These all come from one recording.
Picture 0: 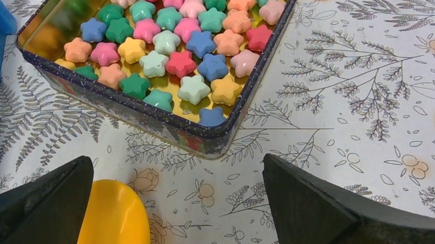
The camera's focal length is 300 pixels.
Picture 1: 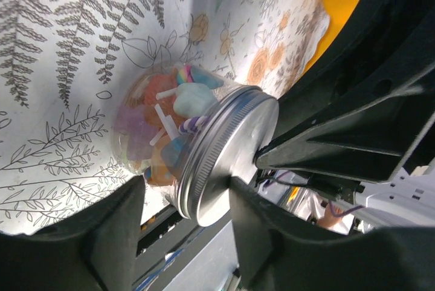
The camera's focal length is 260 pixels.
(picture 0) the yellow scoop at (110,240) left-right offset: 1.4in to the left.
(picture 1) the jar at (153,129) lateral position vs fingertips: 0.6in to the left.
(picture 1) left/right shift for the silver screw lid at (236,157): 1.0in to the right.
